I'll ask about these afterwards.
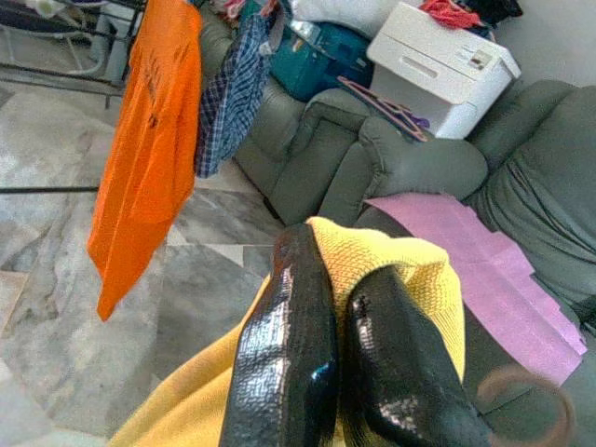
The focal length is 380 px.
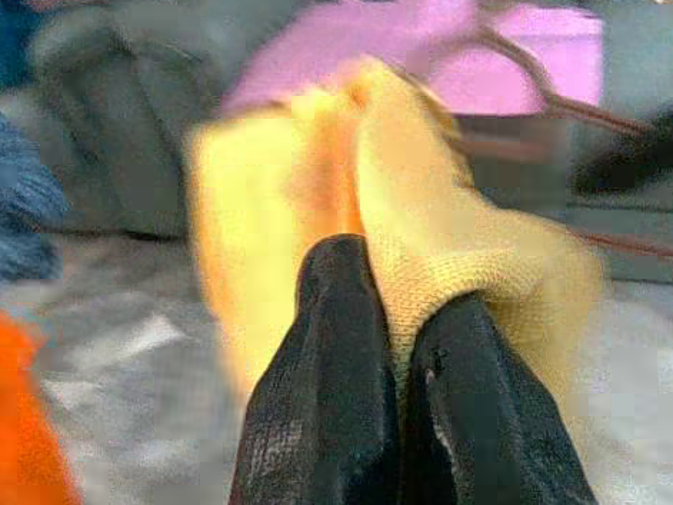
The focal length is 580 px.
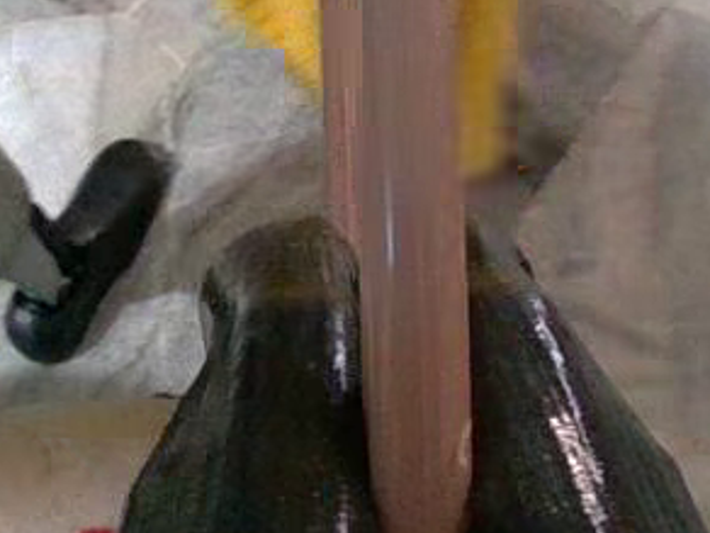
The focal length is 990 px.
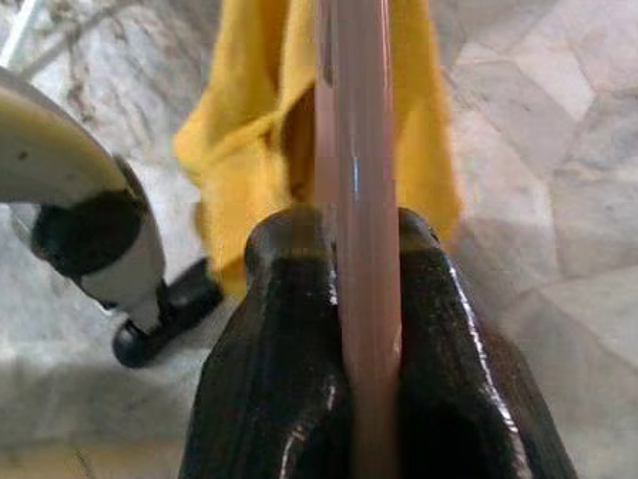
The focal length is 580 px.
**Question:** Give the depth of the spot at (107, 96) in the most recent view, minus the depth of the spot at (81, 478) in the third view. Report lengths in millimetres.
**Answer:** 689 millimetres

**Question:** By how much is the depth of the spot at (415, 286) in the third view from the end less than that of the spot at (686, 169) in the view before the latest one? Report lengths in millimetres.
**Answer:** 700 millimetres

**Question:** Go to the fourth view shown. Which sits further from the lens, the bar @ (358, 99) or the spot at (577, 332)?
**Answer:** The spot at (577, 332)

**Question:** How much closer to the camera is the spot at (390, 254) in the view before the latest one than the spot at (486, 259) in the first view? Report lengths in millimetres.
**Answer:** 959 millimetres

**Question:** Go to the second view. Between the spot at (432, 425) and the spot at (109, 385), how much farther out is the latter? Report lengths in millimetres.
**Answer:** 1041 millimetres

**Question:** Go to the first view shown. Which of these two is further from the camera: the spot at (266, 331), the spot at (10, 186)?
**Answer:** The spot at (10, 186)

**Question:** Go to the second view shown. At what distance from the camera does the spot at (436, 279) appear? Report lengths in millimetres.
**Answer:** 72 millimetres

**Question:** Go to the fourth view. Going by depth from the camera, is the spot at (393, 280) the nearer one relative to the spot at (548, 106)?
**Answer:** Yes

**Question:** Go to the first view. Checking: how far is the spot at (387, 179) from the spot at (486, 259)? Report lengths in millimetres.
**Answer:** 348 millimetres

